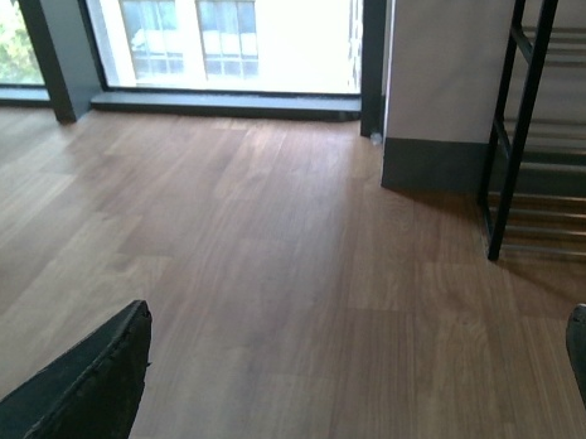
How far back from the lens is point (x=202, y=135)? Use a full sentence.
Measured from the camera, point (x=202, y=135) is 137.5 centimeters away.
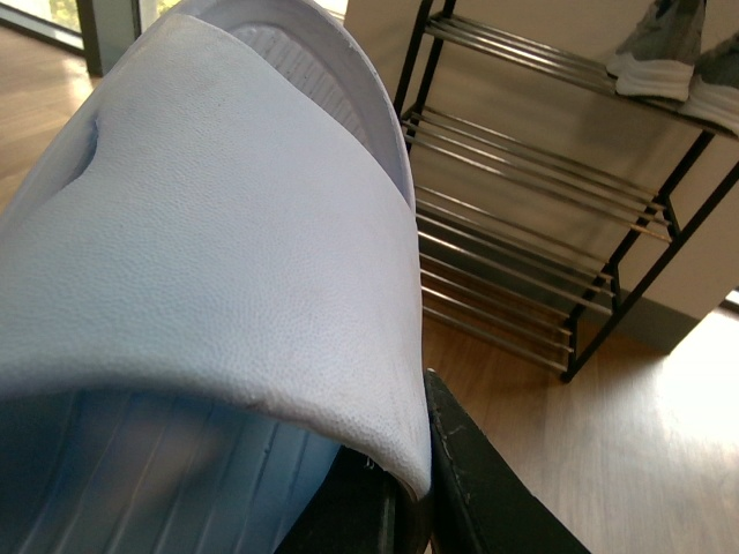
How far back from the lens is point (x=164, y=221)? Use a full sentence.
Measured from the camera, point (x=164, y=221) is 6.2 centimeters away.
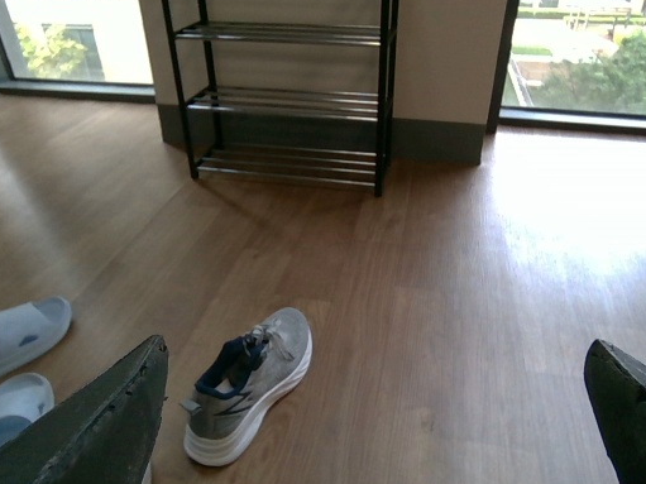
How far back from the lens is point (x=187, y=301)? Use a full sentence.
Measured from the camera, point (x=187, y=301) is 90.3 centimeters away.
